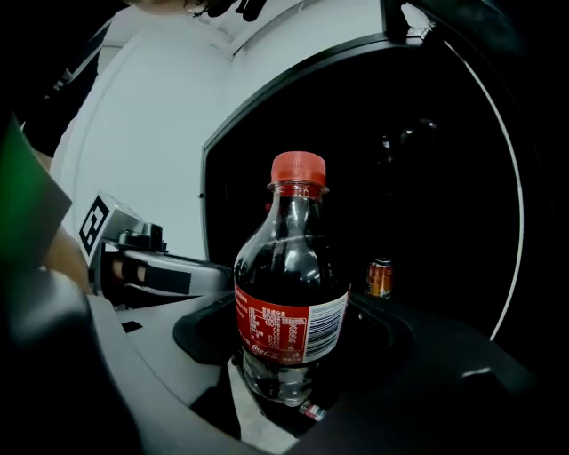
1. what is distance of the drink seen at (291, 302) to the camera
(in centimetres)
4.7cm
2. what is distance of pixel (168, 221) to the camera
(in centimetres)
58.7cm
3. what is distance of pixel (190, 167) to the camera
(in centimetres)
66.8cm
